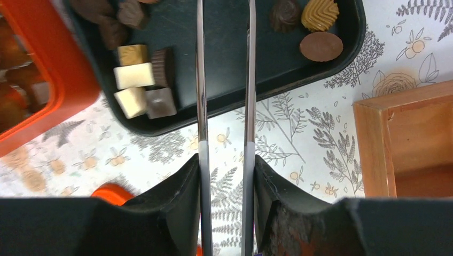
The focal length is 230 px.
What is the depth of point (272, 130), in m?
0.238
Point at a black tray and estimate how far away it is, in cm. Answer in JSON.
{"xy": [283, 68], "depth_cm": 22.3}
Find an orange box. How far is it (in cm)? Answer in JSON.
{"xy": [32, 16], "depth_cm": 19.5}
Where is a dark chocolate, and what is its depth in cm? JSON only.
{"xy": [287, 10], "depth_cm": 19.7}
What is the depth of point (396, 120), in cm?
22.2
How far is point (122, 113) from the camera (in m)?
0.223
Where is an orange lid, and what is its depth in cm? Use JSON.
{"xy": [110, 192], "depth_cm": 26.2}
